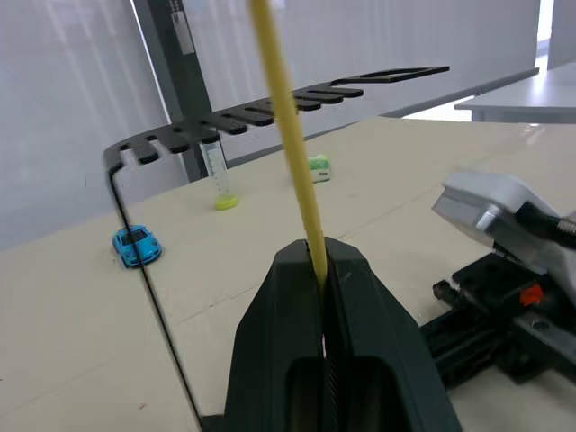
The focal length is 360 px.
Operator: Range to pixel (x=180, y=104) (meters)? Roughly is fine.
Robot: Approximately 0.80 meters.
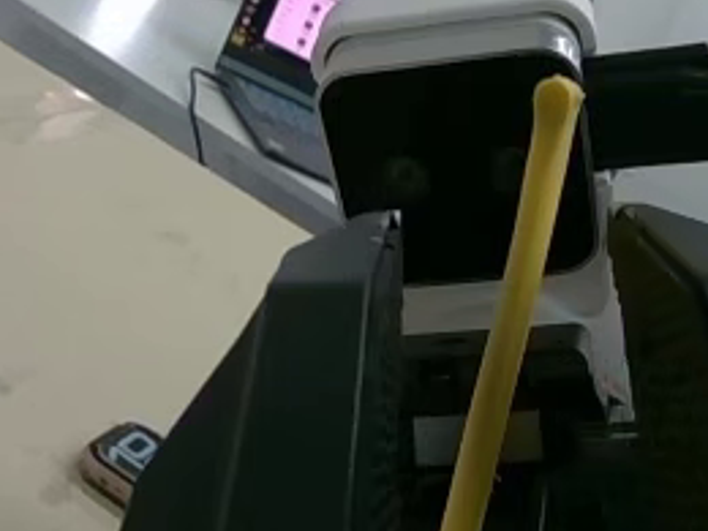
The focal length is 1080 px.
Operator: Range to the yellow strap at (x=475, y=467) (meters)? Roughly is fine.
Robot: Approximately 0.11 meters.
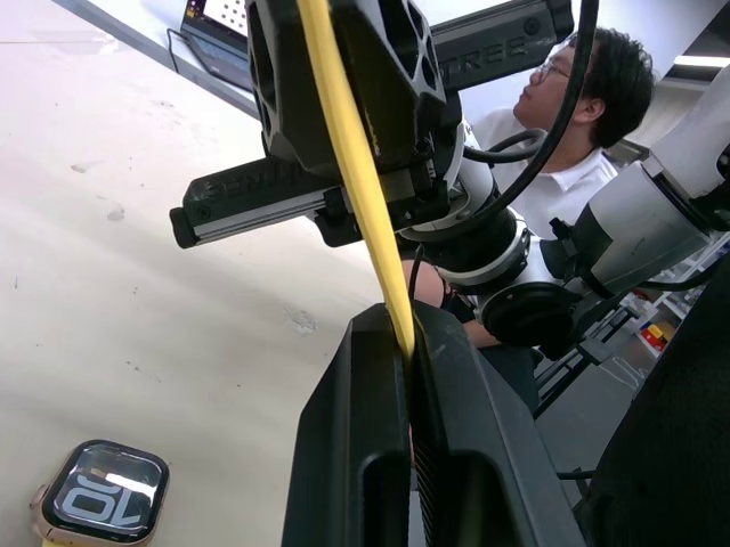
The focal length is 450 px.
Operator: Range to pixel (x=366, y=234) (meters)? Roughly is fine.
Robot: Approximately 0.07 meters.
